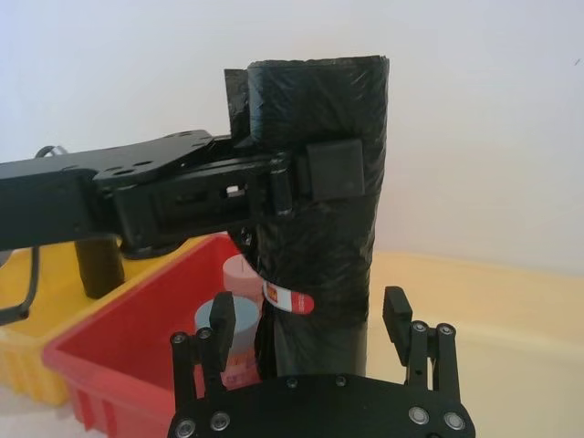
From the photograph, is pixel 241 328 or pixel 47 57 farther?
pixel 47 57

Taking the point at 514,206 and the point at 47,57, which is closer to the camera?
the point at 514,206

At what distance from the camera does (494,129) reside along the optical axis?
381 millimetres

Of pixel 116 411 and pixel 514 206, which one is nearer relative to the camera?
pixel 116 411

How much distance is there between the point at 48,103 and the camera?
61.3cm

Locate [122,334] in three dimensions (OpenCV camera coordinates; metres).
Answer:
(-0.153, 0.107, 0.332)

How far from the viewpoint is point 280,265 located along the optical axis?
134mm

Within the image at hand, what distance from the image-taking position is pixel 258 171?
11.0 centimetres

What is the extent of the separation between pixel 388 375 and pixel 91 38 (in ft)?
1.933

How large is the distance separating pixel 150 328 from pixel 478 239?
385 mm

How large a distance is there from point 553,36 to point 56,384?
1.788 feet

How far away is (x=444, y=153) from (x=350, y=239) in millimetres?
329

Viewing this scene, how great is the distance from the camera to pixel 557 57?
0.341 m

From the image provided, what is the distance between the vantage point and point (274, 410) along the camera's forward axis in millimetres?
105

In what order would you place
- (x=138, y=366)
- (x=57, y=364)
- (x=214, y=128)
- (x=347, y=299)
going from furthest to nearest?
(x=214, y=128) → (x=138, y=366) → (x=57, y=364) → (x=347, y=299)

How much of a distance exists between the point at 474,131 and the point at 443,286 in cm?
17.2

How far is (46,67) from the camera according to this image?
1.901 ft

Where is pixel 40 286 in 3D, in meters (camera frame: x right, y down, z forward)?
(-0.315, 0.085, 0.454)

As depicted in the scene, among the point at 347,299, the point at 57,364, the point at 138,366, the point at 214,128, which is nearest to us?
the point at 347,299

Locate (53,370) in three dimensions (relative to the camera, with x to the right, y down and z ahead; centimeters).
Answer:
(-17.0, 11.0, 25.9)

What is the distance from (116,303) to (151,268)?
0.213ft

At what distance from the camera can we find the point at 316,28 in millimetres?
405

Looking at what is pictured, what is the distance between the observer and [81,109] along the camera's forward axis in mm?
584
